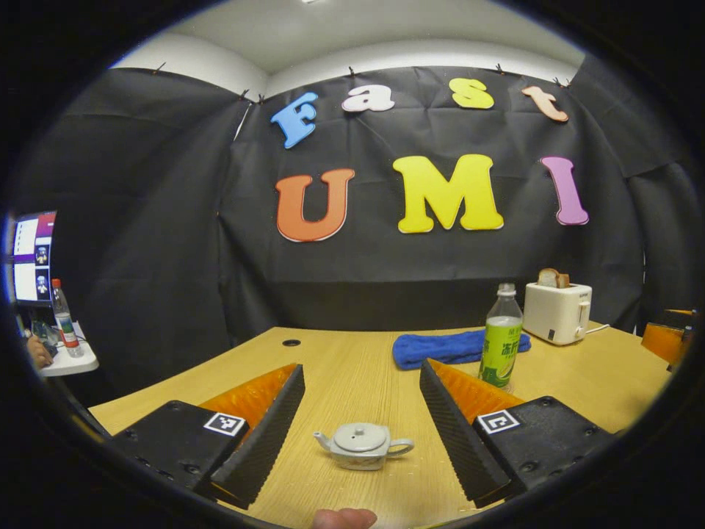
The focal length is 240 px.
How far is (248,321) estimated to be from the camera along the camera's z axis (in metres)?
0.82

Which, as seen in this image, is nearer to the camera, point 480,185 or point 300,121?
point 480,185

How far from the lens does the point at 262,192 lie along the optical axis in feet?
2.73

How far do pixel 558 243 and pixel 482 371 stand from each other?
572mm

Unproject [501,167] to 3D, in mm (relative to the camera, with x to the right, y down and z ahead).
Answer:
(483, -366, 592)

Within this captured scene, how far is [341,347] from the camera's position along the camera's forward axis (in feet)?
1.84

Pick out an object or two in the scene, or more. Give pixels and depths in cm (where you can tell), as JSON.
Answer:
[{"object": "small pale grey teapot", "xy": [362, 445]}, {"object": "bottle", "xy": [500, 338], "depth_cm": 26.8}, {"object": "wooden table", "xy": [346, 371], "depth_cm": 42.6}, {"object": "screen", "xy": [29, 257]}]

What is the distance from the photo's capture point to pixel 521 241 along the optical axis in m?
0.57

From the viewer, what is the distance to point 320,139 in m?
0.81

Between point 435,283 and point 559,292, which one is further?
point 435,283

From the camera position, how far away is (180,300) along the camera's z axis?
2.171 feet

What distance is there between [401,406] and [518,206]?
69.0 cm

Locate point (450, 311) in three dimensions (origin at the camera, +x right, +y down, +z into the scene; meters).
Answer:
(0.288, 0.158, 0.634)

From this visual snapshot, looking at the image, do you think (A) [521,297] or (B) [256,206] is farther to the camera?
(B) [256,206]

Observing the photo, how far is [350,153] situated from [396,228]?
369mm

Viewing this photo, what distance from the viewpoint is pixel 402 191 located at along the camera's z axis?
0.69 meters

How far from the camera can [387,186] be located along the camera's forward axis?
2.317 ft

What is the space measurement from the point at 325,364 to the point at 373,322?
10.57 inches
